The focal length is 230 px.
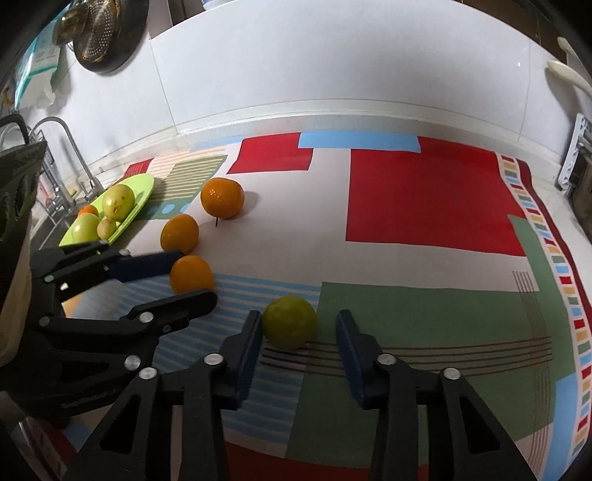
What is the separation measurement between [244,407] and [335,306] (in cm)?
7.9

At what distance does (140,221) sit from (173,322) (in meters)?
0.19

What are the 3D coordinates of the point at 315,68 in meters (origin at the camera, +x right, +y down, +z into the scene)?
(0.021, -0.242, 0.223)

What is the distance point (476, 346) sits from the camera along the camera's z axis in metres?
0.10

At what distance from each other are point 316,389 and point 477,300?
0.12m

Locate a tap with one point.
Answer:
(83, 161)

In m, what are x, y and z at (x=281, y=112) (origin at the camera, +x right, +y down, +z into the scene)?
(-0.025, -0.202, 0.277)

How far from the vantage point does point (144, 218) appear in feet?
0.75

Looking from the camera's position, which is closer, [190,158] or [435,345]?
[435,345]

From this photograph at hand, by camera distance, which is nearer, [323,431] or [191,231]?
[323,431]

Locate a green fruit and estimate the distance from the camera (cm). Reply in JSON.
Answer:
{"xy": [289, 322], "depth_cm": 10.6}

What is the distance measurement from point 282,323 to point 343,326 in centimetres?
3.0

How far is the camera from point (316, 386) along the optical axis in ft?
0.34

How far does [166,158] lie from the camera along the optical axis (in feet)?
1.08

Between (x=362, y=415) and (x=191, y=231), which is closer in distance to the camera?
(x=362, y=415)

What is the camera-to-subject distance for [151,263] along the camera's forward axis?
0.426ft

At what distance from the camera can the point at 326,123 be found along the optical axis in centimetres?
26.9

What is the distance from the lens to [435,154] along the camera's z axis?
220 millimetres

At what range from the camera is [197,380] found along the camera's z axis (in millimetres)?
62
